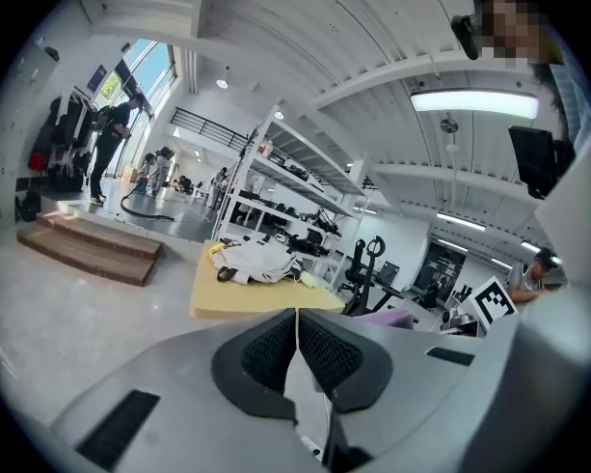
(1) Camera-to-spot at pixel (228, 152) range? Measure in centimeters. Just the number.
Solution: 562
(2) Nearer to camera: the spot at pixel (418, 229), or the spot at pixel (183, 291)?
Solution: spot at pixel (183, 291)
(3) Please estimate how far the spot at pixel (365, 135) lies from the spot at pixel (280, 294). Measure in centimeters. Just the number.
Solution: 298
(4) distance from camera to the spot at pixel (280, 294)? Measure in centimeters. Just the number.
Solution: 53
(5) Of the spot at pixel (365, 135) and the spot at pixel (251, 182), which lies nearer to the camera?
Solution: spot at pixel (365, 135)
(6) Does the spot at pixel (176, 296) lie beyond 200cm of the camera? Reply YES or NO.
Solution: NO
